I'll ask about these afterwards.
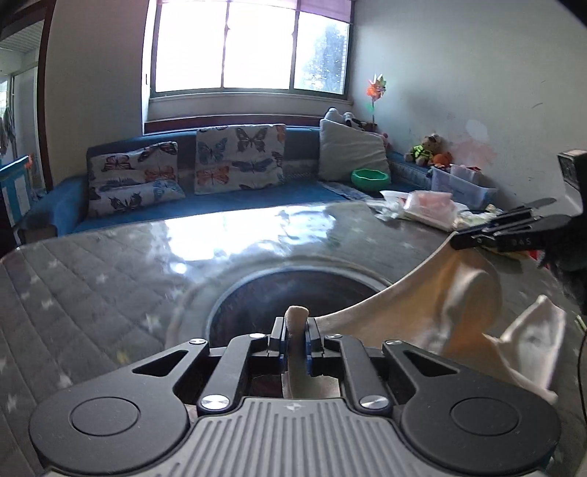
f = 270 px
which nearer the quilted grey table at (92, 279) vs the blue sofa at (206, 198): the quilted grey table
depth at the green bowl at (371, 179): 5.6 ft
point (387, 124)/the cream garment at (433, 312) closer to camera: the cream garment at (433, 312)
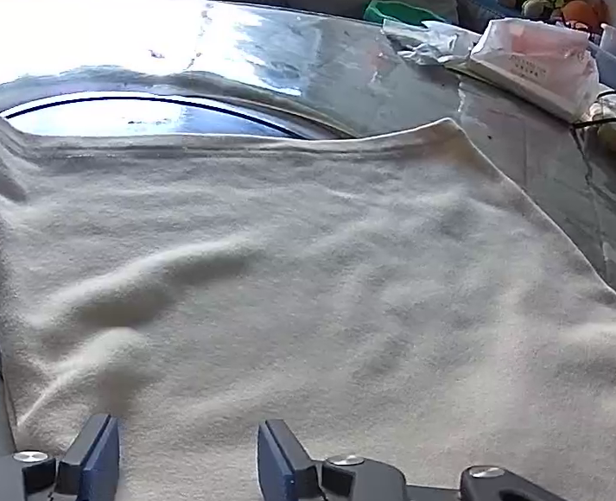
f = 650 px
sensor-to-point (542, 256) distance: 1.1 ft
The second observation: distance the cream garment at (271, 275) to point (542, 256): 0.5 ft
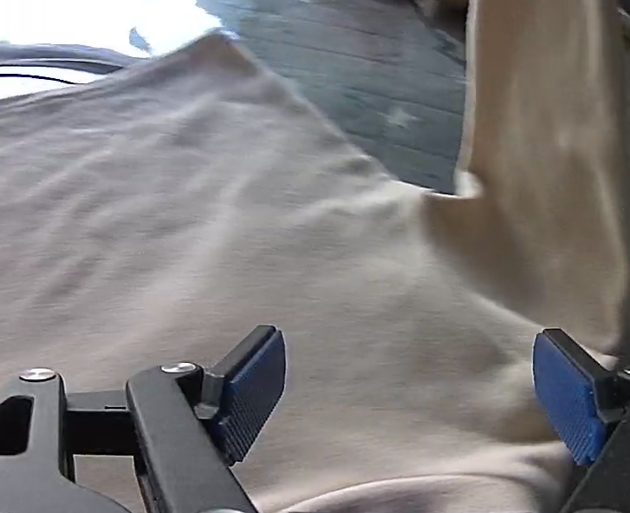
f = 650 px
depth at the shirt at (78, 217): 0.9 ft
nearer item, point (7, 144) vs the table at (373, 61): point (7, 144)
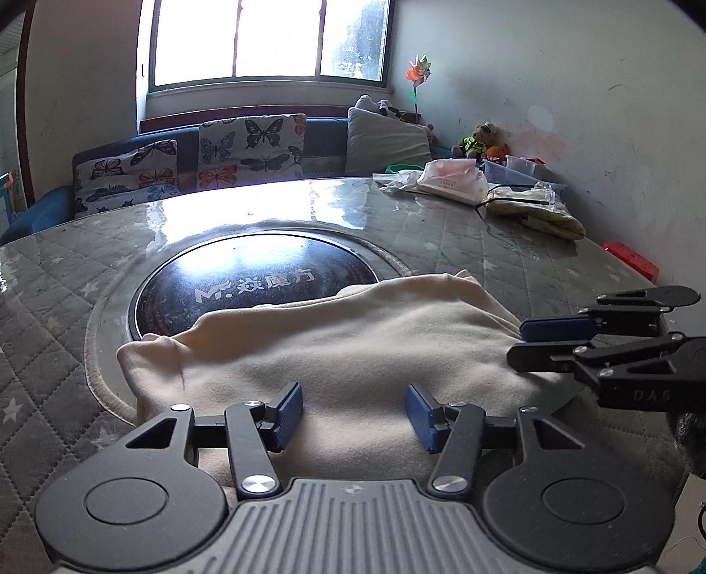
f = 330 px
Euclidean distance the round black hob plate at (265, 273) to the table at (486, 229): 1.1 ft
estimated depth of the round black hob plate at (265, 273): 1.0 ft
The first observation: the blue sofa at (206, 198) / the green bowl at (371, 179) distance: 3.5 ft
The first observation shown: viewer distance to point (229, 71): 7.0 ft
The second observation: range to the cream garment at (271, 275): 0.8 ft
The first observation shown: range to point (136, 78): 4.3 ft
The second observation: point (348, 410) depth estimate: 0.7 ft
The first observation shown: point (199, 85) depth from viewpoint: 6.9 ft
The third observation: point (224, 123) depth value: 1.1 ft
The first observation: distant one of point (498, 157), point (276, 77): point (276, 77)
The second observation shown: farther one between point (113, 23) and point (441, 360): point (113, 23)
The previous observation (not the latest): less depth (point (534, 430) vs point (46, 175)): point (534, 430)
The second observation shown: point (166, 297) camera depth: 0.7 ft
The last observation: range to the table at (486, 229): 1.5 ft
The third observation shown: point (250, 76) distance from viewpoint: 1.2 ft
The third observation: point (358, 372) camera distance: 0.7 ft
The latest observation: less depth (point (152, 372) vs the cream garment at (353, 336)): point (152, 372)
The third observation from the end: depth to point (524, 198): 1.2 ft
